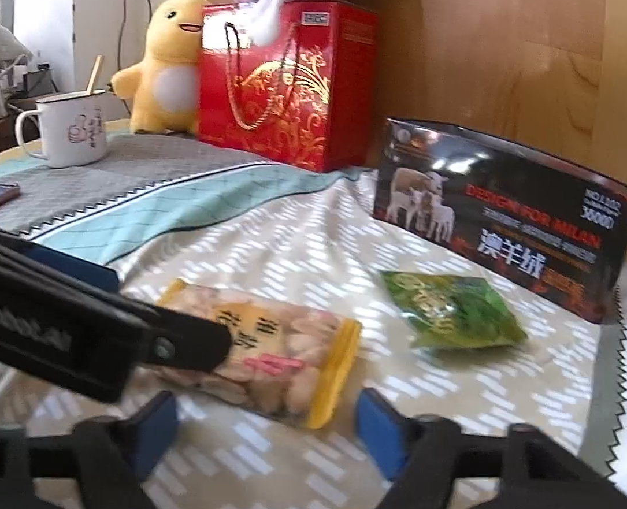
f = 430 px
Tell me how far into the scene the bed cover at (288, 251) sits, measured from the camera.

Depth: 276 mm.

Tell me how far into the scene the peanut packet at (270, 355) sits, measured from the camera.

Depth: 164 mm.

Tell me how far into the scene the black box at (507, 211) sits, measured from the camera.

Depth: 269 mm.

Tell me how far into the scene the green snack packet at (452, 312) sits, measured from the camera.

Depth: 202 mm.

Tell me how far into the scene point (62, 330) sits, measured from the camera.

Depth: 83 mm.

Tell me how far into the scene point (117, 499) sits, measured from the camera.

Depth: 56 mm.

